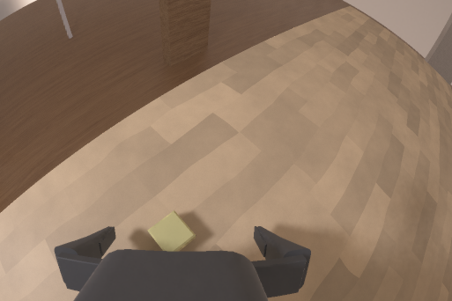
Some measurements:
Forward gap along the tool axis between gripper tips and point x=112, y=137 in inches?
about 2.7 inches
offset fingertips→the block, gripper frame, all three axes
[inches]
0.3 inches left, 0.0 inches up and 0.1 inches forward
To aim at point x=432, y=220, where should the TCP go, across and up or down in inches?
12.8 inches right and 1.3 inches down
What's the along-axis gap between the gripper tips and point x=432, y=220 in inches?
about 0.3 inches
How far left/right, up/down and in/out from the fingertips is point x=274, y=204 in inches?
3.1 inches right, 0.4 inches up and 1.2 inches forward
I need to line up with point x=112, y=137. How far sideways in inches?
3.0 inches left
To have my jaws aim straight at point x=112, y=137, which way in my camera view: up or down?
up
